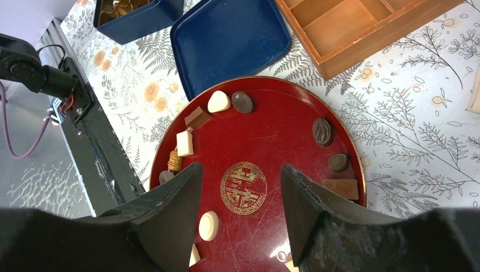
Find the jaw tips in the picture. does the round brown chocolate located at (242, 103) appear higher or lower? Higher
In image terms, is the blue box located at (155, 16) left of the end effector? Yes
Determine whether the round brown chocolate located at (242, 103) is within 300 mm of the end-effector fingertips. Yes
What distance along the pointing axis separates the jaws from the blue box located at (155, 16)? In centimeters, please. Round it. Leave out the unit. 37
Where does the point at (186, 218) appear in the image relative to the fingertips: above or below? Below
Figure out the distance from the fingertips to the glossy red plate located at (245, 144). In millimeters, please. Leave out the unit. 194
